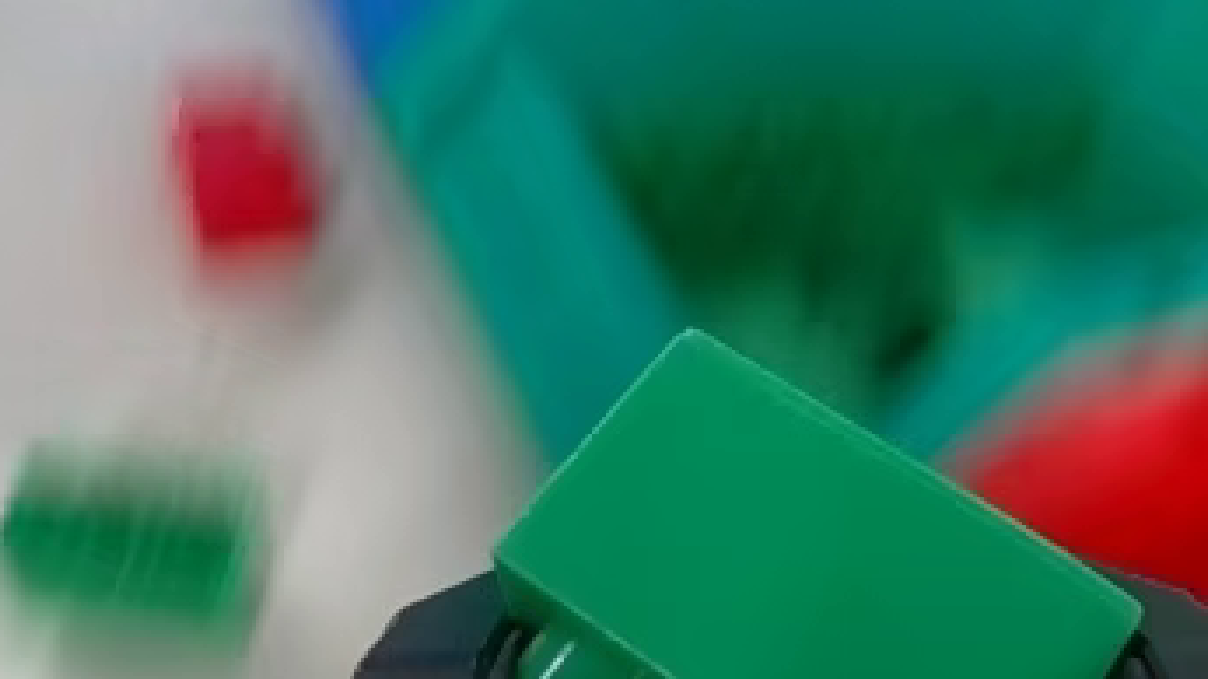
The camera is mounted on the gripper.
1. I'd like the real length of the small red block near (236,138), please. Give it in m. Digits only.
0.032
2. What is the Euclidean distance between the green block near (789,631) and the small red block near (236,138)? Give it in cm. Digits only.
19.3
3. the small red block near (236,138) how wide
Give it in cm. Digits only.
2.2
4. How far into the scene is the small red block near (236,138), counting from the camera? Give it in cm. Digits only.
23.9
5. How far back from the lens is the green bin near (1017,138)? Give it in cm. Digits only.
26.9
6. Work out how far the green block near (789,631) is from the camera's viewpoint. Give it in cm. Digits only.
8.1
